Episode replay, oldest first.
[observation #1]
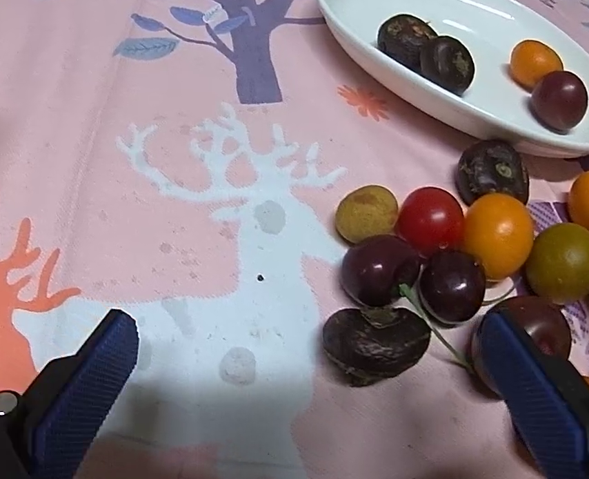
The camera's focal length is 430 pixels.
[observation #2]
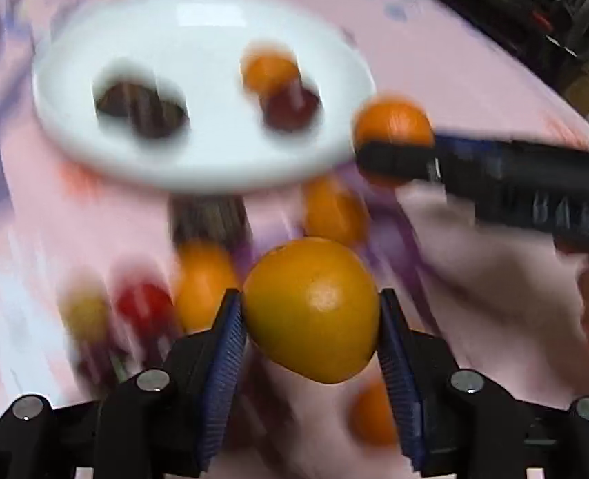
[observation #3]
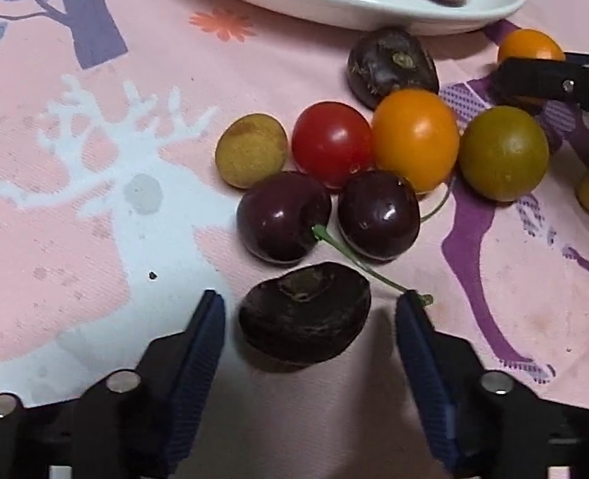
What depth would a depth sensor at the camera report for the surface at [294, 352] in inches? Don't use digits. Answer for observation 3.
four inches

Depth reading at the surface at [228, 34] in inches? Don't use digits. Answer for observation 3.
seven inches

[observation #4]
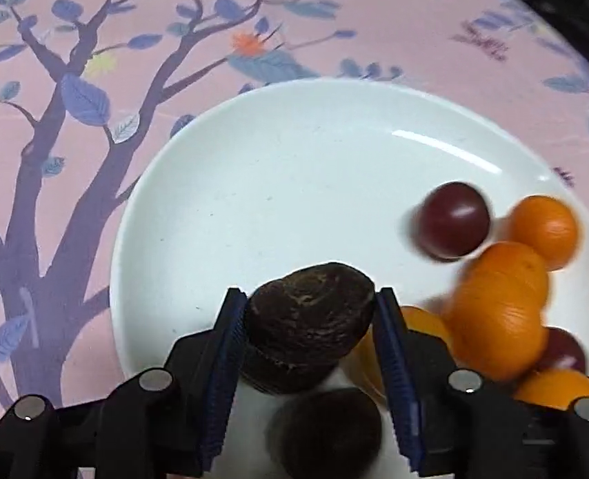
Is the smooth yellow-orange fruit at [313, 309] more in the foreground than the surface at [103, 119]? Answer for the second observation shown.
yes

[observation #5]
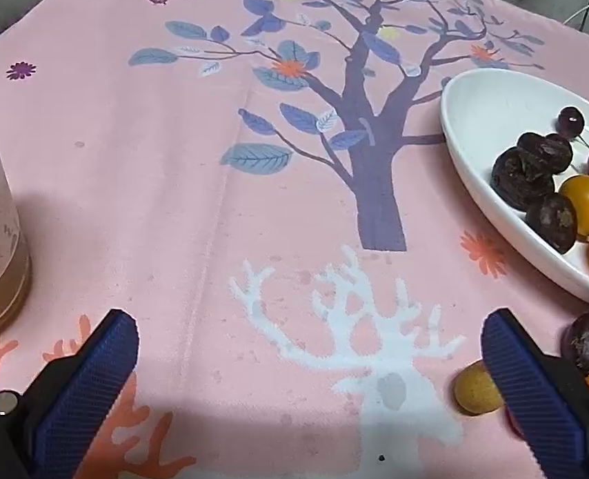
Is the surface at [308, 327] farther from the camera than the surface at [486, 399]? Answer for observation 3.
yes

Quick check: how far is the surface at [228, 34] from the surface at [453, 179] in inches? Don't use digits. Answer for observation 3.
five inches

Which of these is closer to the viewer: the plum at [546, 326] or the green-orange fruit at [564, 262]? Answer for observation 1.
the plum

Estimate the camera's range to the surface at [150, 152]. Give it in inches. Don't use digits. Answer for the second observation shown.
ten inches

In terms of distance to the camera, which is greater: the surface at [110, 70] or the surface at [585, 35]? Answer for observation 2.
the surface at [585, 35]

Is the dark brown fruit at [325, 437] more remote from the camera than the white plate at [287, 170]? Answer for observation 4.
no

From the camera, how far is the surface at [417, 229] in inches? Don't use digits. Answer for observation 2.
ten inches

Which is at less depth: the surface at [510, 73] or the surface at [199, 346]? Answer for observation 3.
the surface at [199, 346]

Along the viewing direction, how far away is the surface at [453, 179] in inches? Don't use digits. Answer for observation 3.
six inches

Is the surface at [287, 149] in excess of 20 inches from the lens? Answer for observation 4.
no

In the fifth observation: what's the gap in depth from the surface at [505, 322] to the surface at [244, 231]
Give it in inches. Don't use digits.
four inches

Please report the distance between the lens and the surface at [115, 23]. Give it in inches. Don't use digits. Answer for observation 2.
twelve inches

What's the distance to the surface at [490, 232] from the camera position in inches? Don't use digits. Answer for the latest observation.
nine inches

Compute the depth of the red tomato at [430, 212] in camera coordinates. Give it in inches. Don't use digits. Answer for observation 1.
seven inches

